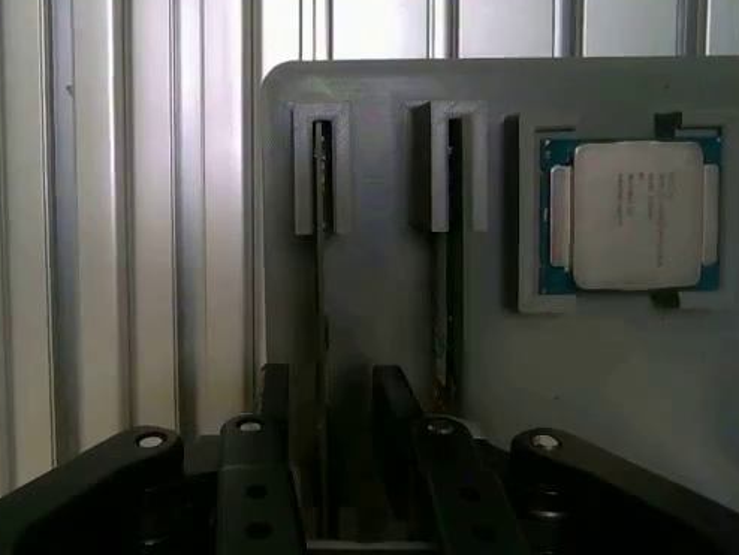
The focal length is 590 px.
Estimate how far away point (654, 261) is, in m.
0.17
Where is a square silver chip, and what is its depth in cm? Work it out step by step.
Pixel: (639, 189)
Endpoints: (638, 141), (638, 289)
Span in pixels = 289 - 141 = 148 px
Physical span ≈ 4.2 cm
Depth = focal length * physical span / span in pixels = 590 * 4.2 / 148 = 16.7 cm
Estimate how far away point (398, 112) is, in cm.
17.7
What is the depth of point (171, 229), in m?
0.19
